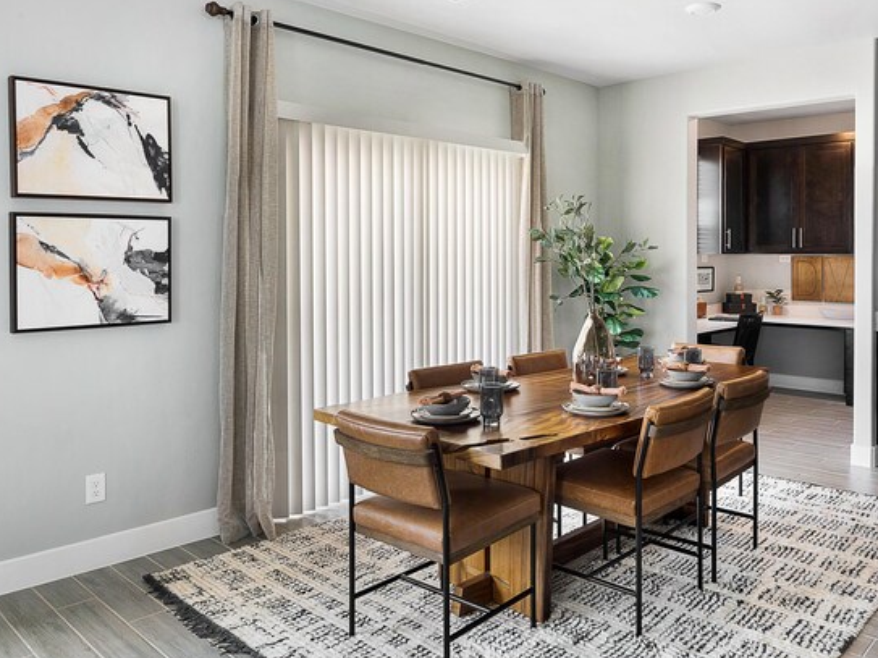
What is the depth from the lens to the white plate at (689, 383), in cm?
359.2
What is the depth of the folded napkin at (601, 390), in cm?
321.1
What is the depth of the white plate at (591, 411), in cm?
305.3
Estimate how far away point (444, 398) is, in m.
2.86
